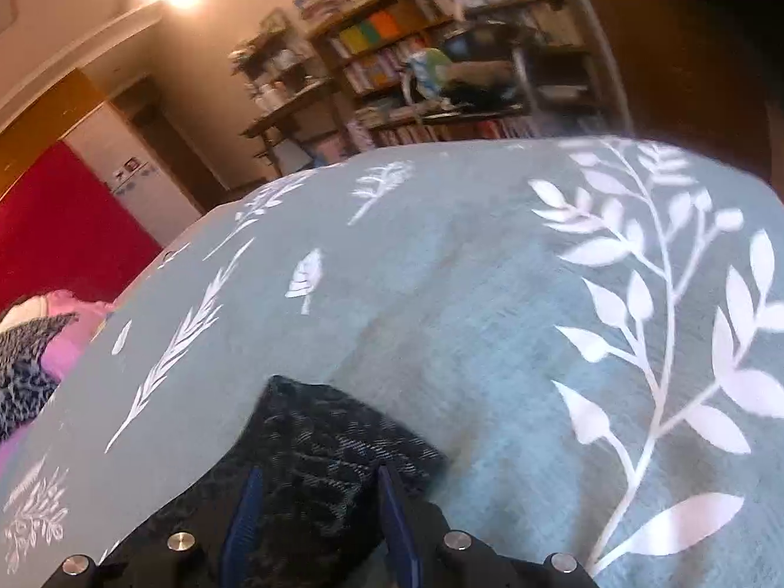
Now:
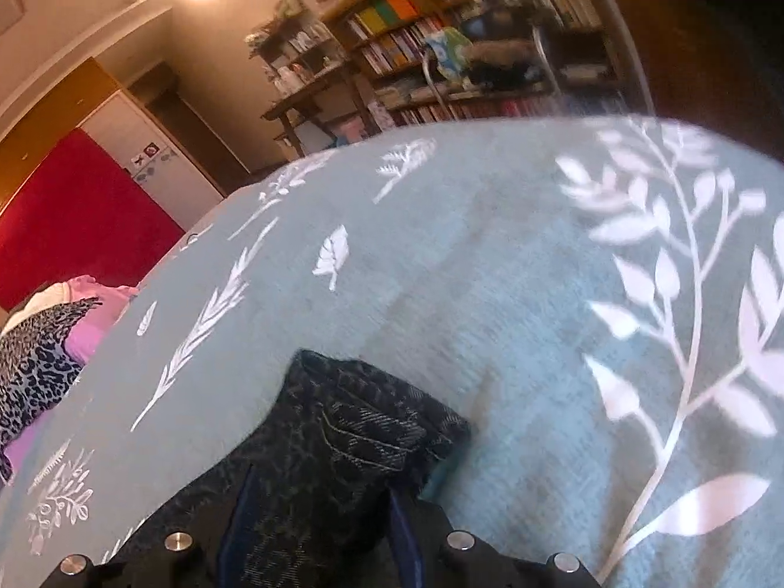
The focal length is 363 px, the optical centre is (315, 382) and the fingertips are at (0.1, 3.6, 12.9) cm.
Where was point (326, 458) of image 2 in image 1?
[302, 485]
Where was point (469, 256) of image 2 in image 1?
[442, 281]
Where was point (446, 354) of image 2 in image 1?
[418, 383]
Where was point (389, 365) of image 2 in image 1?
[361, 393]
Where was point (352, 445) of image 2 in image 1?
[331, 470]
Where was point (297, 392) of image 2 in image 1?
[265, 417]
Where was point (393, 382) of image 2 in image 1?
[365, 411]
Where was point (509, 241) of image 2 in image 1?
[482, 265]
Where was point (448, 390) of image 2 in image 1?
[419, 419]
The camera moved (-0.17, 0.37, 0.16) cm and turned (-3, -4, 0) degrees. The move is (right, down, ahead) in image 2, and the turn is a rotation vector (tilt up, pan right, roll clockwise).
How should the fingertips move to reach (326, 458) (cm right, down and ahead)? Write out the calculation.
Match in image 1: (302, 485)
Lens distortion: small
Corrected for the turn = (302, 485) rotated by (3, 4, 0) degrees = (327, 465)
Parallax in y = 465 - 458 = 7 px, too small to triangulate
Depth by eye ≈ 14.0 cm
Right of the camera = (x - centre x) · depth / focal length = (326 - 315) · 14.0 / 363 = 0.4 cm
Down from the camera = (y - centre y) · depth / focal length = (458 - 382) · 14.0 / 363 = 2.9 cm
From the fingertips = (right, down, depth) - fingertips = (0.4, 2.9, 14.0) - (0.1, 3.6, 12.9) = (0.3, -0.7, 1.1) cm
Between the fingers? maybe
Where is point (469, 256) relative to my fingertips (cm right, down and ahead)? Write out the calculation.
Match in image 1: (442, 281)
Lens distortion: too large to triangulate
Depth by eye ≈ 19.0 cm
Right of the camera ≈ 9.1 cm
Down from the camera ≈ -7.4 cm
From the fingertips = (right, down, depth) - fingertips = (9.1, -7.4, 19.0) - (0.1, 3.6, 12.9) = (9.0, -11.0, 6.1) cm
Between the fingers? no
